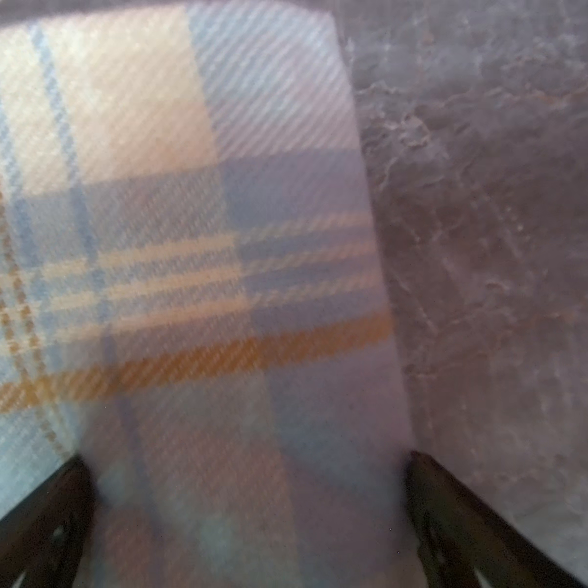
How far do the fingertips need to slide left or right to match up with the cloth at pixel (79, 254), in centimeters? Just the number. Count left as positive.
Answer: 4.6
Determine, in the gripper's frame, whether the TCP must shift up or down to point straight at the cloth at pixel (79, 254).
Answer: up
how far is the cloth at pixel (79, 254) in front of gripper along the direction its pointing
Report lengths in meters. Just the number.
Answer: 0.021
